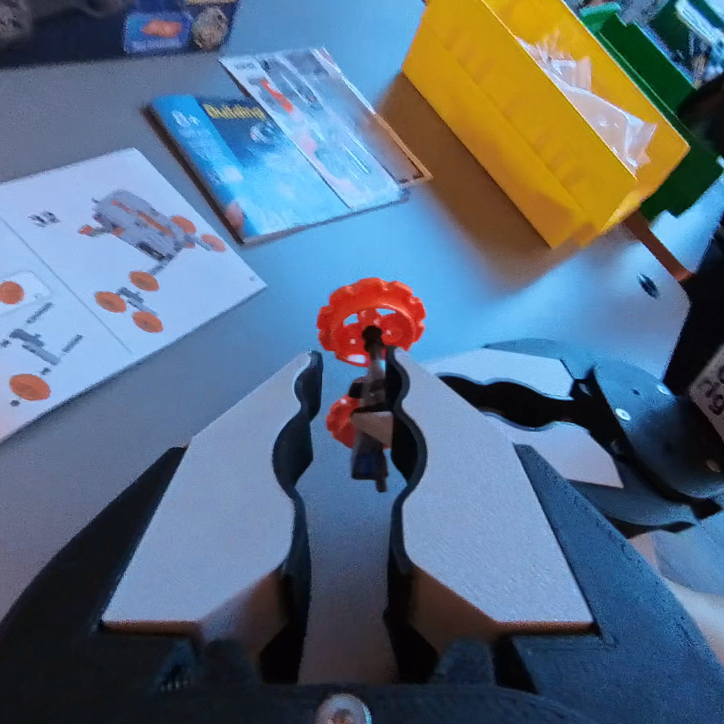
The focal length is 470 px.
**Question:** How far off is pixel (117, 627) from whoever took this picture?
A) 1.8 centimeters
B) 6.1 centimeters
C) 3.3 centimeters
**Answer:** B

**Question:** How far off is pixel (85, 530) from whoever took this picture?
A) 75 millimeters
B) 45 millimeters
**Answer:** A

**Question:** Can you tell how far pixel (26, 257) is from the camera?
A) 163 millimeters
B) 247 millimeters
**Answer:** B

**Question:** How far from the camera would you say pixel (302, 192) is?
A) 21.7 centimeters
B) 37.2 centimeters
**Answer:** B

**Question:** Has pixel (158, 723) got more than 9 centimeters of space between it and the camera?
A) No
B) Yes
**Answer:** A

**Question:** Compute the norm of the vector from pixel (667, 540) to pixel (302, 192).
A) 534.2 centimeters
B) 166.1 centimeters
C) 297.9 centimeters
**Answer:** B

